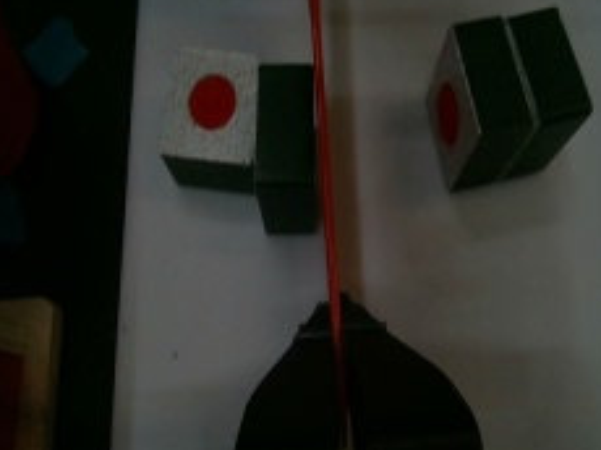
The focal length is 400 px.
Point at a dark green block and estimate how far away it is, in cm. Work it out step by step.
Location: (286, 168)
Endpoints: (257, 149), (314, 149)
Apparent size = 314 - 257 = 57 px
True size ≈ 1.8 cm
Distance = focal length * true size / apparent size = 400 * 1.8 / 57 = 12.6 cm
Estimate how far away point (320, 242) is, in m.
0.15
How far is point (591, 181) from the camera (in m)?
0.16
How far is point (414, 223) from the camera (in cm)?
15.2
